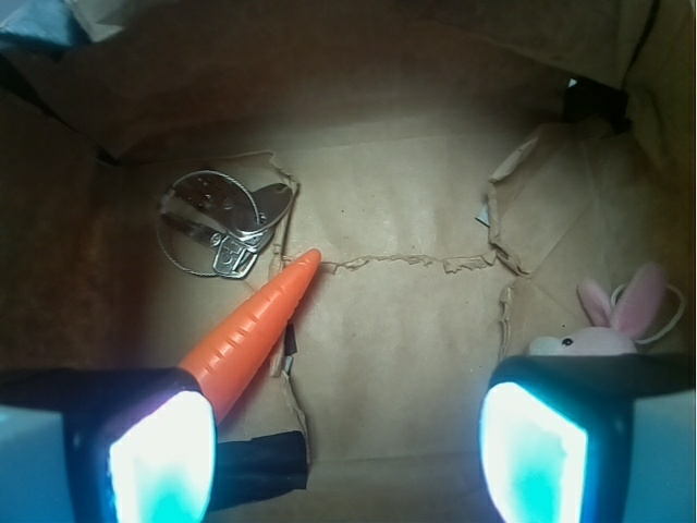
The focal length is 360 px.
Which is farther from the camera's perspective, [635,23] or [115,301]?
[115,301]

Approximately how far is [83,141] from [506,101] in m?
0.204

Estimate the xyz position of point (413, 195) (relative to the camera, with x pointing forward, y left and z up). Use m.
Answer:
(0.181, -0.041, 0.036)

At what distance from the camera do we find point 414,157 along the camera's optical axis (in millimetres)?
183

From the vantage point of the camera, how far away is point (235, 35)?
5.50 inches

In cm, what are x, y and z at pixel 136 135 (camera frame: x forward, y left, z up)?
(17.2, 9.6, 6.4)

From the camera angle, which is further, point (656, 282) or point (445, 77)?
point (445, 77)

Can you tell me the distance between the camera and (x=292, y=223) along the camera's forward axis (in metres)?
0.182

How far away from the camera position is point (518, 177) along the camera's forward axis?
0.570 ft

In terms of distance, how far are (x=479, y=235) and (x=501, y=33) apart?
0.286 ft

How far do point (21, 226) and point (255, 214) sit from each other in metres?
0.098

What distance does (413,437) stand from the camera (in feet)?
0.529

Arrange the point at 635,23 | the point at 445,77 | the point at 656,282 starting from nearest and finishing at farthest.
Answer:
the point at 635,23 → the point at 656,282 → the point at 445,77

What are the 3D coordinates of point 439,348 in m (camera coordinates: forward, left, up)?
(0.168, -0.051, -0.038)

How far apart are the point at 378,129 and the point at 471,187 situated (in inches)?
2.21

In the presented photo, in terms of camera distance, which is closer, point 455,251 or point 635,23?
point 635,23

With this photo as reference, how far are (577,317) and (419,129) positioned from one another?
0.394 ft

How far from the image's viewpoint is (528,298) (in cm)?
16.8

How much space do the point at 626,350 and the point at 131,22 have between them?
8.22 inches

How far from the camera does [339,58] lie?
16.5 centimetres

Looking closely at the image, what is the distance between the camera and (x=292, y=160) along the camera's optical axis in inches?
7.35

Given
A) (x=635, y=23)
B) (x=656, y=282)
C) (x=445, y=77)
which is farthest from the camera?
(x=445, y=77)

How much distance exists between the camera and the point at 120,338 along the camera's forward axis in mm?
177
